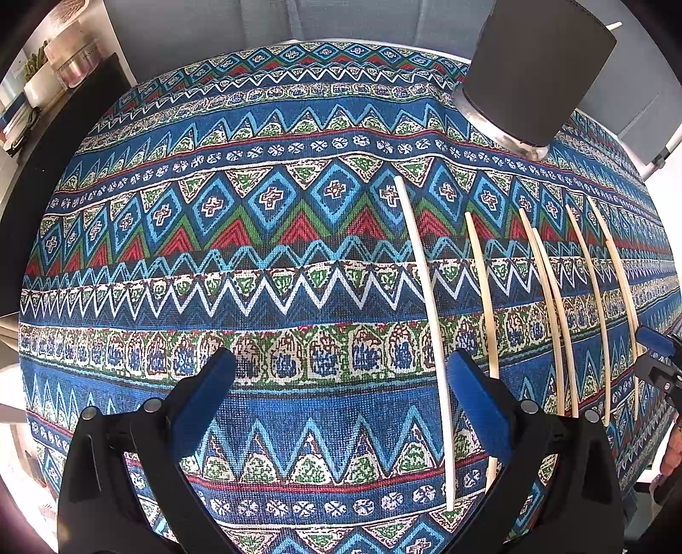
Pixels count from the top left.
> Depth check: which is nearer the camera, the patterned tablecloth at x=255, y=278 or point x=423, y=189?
The patterned tablecloth at x=255, y=278
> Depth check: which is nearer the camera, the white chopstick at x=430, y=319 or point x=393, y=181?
The white chopstick at x=430, y=319
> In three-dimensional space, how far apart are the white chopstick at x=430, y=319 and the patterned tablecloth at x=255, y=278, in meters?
Approx. 0.090 meters
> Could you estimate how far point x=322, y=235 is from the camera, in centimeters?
Approx. 13.7 centimeters
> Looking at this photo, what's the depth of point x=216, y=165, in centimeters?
Approx. 15.2 centimeters
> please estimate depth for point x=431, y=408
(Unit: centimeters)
Approx. 11.2 centimeters
